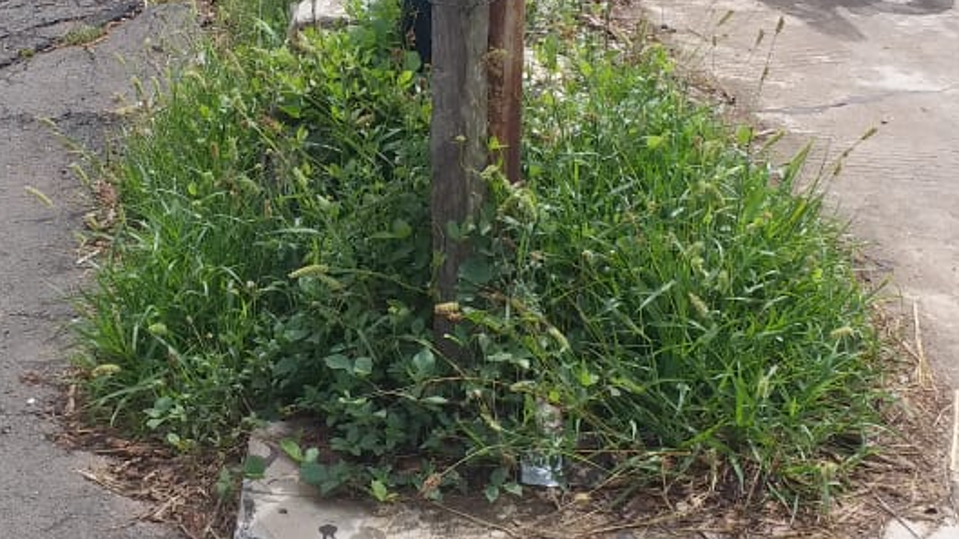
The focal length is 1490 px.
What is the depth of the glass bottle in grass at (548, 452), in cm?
300.2
